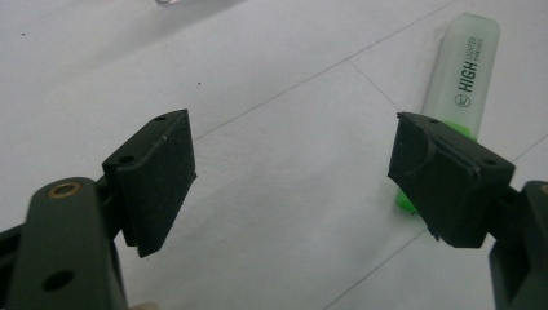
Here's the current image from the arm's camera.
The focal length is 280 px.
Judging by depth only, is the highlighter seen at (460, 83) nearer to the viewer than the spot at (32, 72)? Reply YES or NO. YES
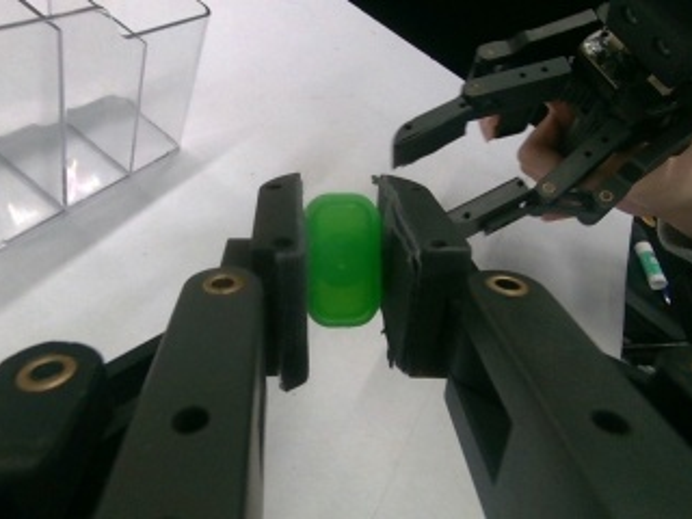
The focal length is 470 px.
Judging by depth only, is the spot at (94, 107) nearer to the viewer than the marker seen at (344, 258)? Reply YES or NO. NO
